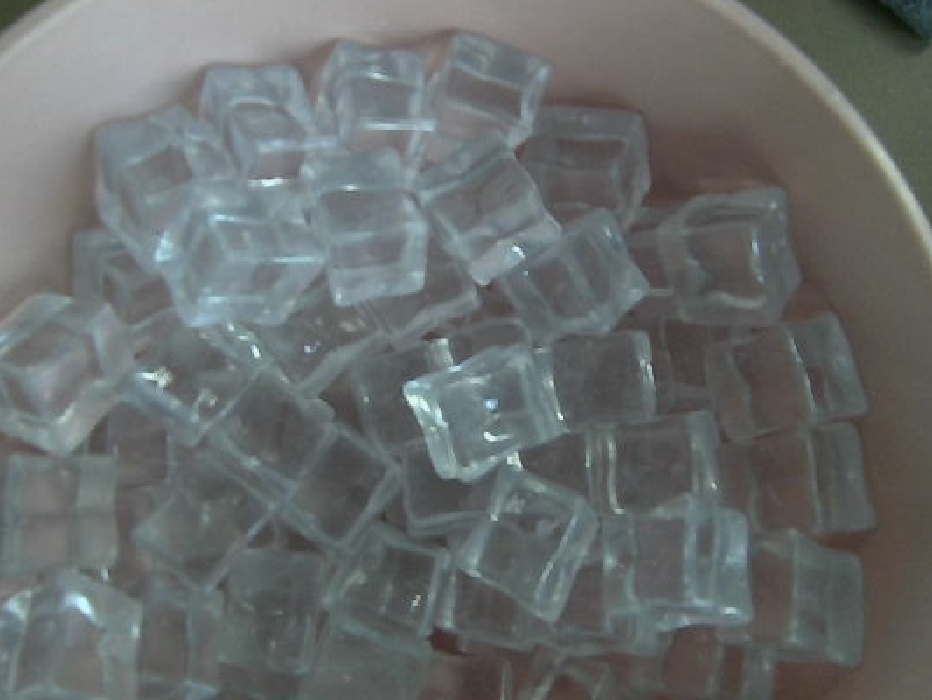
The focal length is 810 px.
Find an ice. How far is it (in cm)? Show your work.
Location: (472, 412)
Edges: (423, 438), (554, 384)
Size in the image = sqrt((554 - 423)^2 + (438 - 384)^2) = 142 px
True size: about 3.0 cm
Depth = focal length * true size / size in the image = 810 * 3.0 / 142 = 17.1 cm
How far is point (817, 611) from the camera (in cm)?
16.3
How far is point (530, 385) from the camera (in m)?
0.174
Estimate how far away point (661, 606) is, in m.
0.172
